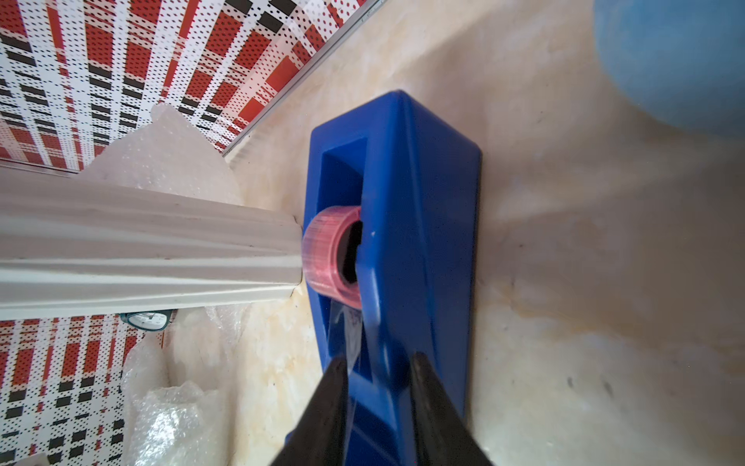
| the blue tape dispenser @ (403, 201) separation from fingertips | 0.06 meters |
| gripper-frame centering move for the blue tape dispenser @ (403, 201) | right: 0.01 meters, then up: 0.05 meters |
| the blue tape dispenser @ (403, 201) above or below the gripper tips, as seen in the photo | above |
